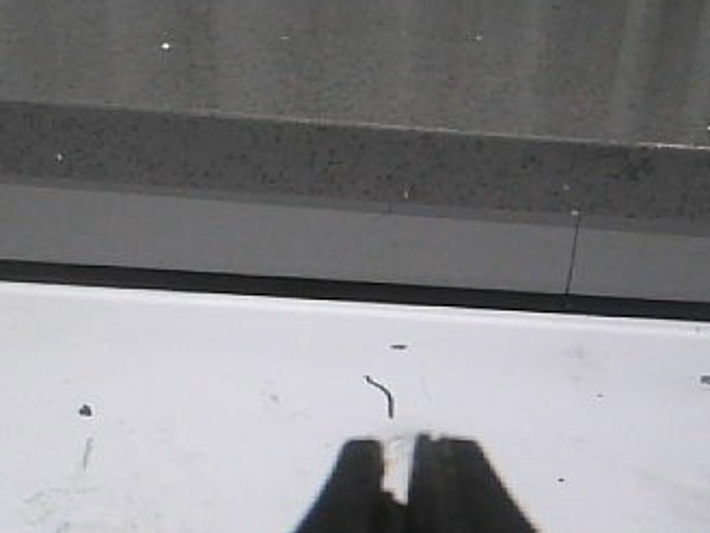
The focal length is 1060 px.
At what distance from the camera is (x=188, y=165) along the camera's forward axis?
1.706 ft

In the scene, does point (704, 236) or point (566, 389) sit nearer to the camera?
point (566, 389)

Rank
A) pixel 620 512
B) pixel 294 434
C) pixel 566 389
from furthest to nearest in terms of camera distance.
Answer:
pixel 566 389 → pixel 294 434 → pixel 620 512

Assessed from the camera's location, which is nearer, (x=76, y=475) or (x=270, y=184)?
(x=76, y=475)

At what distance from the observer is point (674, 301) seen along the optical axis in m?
0.549

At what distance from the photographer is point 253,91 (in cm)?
54.5

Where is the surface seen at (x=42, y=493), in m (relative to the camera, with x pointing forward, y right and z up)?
(0.399, -0.115, -0.084)

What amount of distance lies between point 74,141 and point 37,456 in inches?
6.55

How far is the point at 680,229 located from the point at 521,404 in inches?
5.29

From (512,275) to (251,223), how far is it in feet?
0.448

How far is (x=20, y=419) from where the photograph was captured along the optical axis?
1.446 ft

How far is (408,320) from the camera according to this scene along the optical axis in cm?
53.2

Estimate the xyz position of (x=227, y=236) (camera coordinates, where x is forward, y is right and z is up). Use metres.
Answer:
(0.540, -0.064, 0.015)

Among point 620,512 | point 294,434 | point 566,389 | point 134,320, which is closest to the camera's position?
point 620,512

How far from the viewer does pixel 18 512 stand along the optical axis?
15.34 inches

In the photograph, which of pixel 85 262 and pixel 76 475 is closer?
pixel 76 475

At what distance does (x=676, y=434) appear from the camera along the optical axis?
45.2 cm

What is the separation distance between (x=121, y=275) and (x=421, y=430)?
0.637 ft

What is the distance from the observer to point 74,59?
1.897 feet

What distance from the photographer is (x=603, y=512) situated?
1.319 feet

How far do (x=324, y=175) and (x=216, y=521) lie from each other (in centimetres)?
19.3

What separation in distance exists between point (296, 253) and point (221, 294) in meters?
0.044

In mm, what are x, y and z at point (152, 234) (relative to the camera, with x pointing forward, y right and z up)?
(541, -102, 16)
